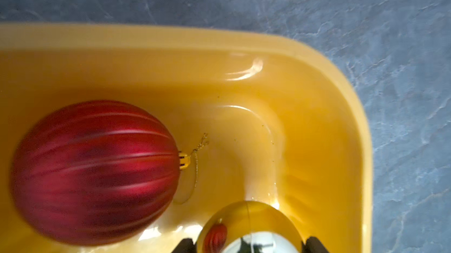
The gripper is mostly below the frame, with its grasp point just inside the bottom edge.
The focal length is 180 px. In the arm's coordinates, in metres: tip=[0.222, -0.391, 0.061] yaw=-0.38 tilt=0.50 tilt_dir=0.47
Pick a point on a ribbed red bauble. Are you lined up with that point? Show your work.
Ribbed red bauble: pixel (95, 170)
Going straight down, the gripper lands at: (245, 248)
Offset right in the image ≈ -0.059 m
Offset up in the image ≈ 0.045 m
Image right, in the arm's axes = (cos(yaw), sin(yaw)) = (cos(-0.38), sin(-0.38)) = (0.929, -0.371)
Image up, in the arm's axes = (-sin(yaw), cos(yaw)) = (0.371, 0.929)
Move = offset right · image right + offset up · image up = -0.059 · (0.929, -0.371) + 0.045 · (0.371, 0.929) = (-0.038, 0.064) m
New position = tip + move = (0.222, -0.391) + (-0.038, 0.064) = (0.184, -0.327) m
Length of the move = √((-0.038)² + 0.064²) = 0.074 m
Lined up (within 0.02 m)? 0.074 ≥ 0.02, so no
